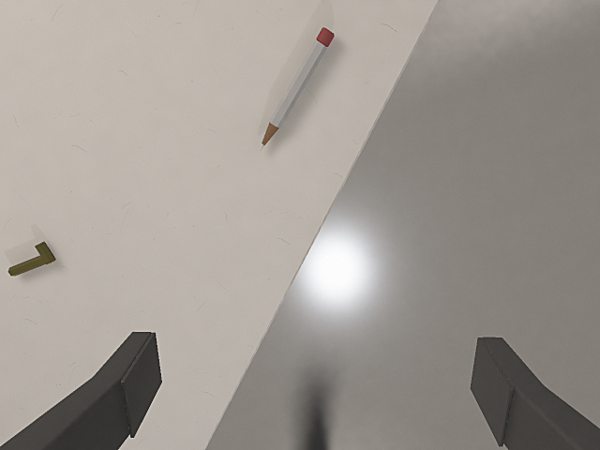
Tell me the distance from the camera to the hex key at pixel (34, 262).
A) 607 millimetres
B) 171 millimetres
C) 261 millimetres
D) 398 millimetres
D
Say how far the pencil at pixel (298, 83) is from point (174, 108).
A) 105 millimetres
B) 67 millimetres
A
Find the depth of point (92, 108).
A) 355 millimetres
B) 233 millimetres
A
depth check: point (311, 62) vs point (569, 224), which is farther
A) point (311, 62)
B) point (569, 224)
B
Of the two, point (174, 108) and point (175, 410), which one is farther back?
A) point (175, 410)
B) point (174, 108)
A
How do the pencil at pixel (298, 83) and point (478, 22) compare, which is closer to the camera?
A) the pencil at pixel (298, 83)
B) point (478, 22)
A
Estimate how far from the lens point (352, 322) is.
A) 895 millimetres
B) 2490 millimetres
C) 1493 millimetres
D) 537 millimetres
C
